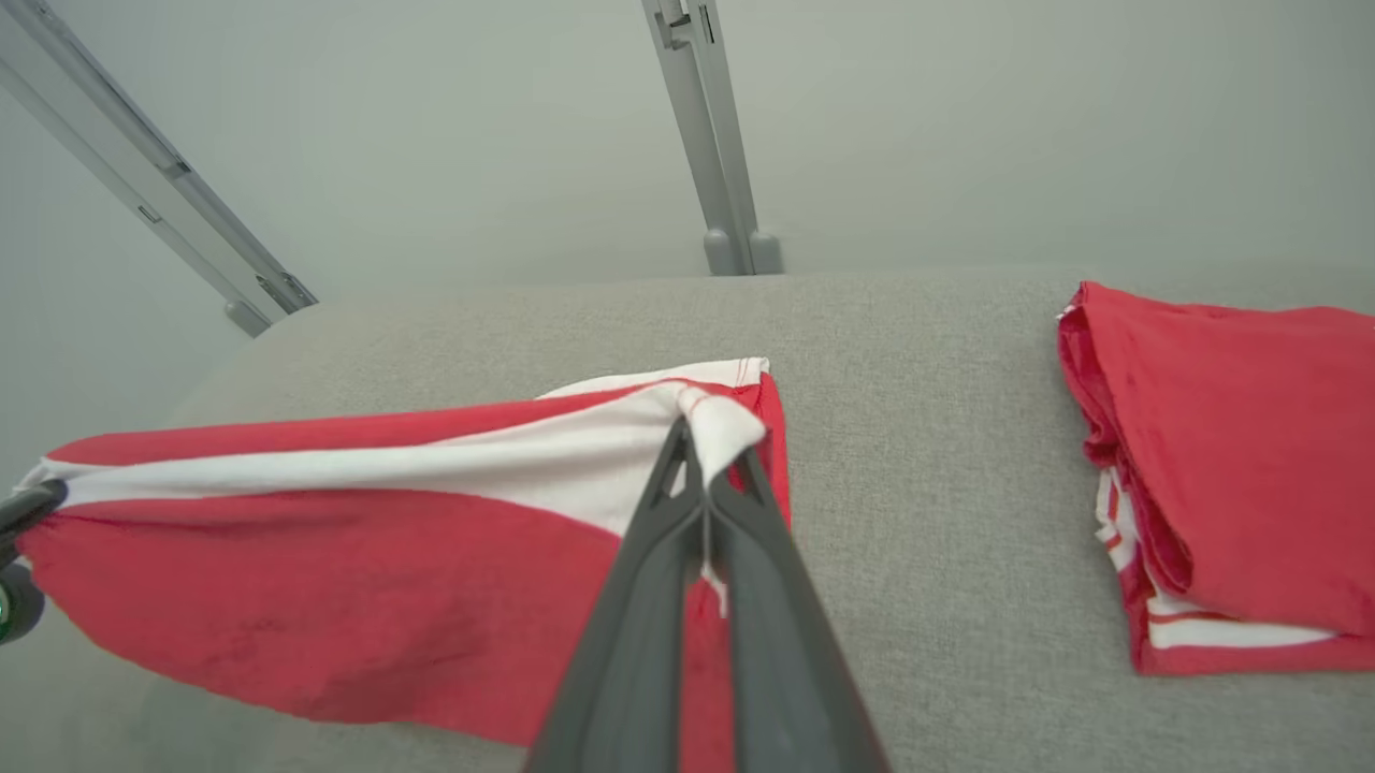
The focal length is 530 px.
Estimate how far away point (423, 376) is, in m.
0.44
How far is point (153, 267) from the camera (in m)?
0.96
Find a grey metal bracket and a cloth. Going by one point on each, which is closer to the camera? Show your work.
Grey metal bracket: at (684, 28), depth ≈ 56.5 cm
Cloth: at (1225, 393), depth ≈ 22.7 cm
Comparison: 22.7 < 56.5
Answer: cloth
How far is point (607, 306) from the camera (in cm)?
45.7
